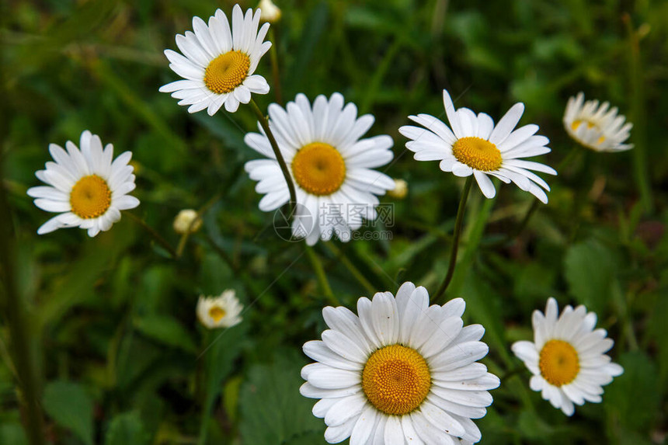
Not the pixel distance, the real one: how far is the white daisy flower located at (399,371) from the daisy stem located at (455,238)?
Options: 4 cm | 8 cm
4 cm
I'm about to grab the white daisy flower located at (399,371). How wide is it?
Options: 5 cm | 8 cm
5 cm
